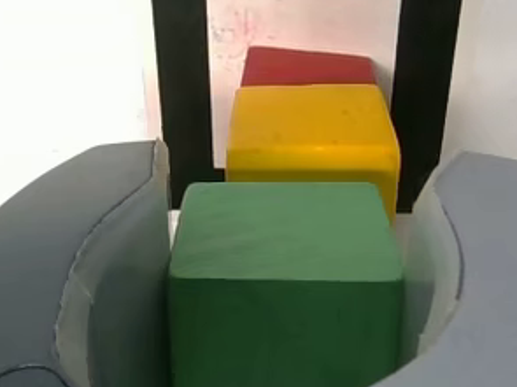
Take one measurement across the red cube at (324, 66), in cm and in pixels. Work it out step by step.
True size ~ 4.3 cm
Edge pixels: (244, 66), (375, 66)
Size in pixels = 375 - 244 = 131 px
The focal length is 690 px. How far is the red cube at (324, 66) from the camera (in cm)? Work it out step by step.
Distance = focal length * true size / size in pixels = 690 * 4.3 / 131 = 22.6 cm
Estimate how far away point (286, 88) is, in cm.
19.1
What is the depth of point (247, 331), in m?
0.114
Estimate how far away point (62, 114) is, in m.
0.252
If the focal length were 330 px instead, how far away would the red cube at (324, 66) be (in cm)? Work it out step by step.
Distance = focal length * true size / size in pixels = 330 * 4.3 / 131 = 10.8 cm
